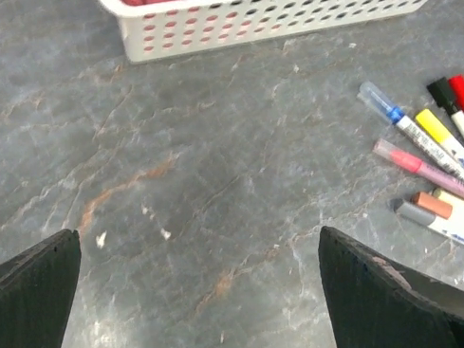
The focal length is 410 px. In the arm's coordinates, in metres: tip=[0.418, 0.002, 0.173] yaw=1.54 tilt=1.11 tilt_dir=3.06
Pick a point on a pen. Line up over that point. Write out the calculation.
Pen: pixel (371, 94)
Where the gripper would land: (175, 257)
Error right in the image ≈ 0.166 m
Error up in the image ≈ 0.138 m
Image right, in the arm's axes = (cos(yaw), sin(yaw)) = (cos(1.54), sin(1.54)) = (0.031, 1.000)
Image up, in the arm's axes = (-sin(yaw), cos(yaw)) = (-1.000, 0.031)
Move = error right × image right + error up × image up = 0.166 × (0.031, 1.000) + 0.138 × (-1.000, 0.031) = (-0.133, 0.170) m
Target = tip + move = (0.418, 0.002) + (-0.133, 0.170) = (0.285, 0.172) m
Length of the move = √((-0.133)² + 0.170²) = 0.216 m
Lined up before moving (within 0.02 m)? 0.216 ≥ 0.02, so no
